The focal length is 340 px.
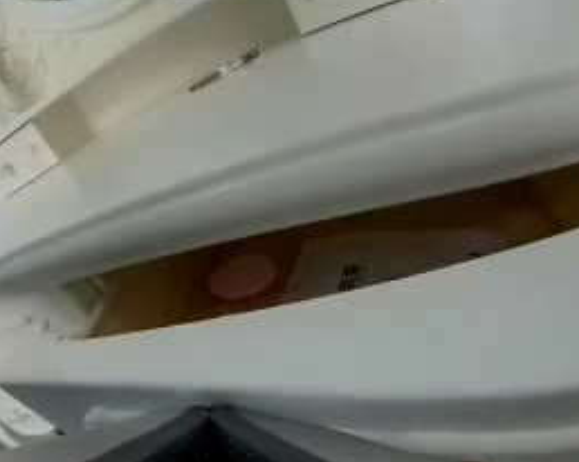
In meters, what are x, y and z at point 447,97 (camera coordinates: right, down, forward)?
(0.049, -0.040, 0.099)

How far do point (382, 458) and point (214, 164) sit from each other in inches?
4.30

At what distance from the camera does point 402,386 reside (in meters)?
0.089

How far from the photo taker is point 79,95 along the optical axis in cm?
46.0

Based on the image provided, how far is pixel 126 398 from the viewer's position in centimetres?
11.3

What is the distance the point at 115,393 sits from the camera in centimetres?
11.4

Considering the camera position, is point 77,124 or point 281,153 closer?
point 281,153

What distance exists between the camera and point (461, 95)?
3.81 inches

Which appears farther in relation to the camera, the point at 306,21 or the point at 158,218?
the point at 306,21

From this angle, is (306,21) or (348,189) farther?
(306,21)

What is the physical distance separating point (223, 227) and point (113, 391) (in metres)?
0.079

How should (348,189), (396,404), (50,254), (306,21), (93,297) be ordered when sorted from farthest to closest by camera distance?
(306,21), (93,297), (50,254), (348,189), (396,404)

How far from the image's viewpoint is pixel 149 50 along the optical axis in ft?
1.368

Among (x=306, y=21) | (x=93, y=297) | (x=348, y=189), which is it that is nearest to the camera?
(x=348, y=189)

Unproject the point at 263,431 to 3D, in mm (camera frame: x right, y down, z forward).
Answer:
(-6, 58, 89)

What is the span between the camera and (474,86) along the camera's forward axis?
0.098m

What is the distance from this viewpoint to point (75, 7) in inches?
14.95

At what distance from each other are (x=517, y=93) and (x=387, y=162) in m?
0.044

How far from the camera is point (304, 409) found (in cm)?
9.9

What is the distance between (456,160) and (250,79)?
0.666 feet

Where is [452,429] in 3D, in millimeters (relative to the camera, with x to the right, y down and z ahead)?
(50, 57, 90)

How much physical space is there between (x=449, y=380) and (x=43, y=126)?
548 mm

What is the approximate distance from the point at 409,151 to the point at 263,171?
4.6cm
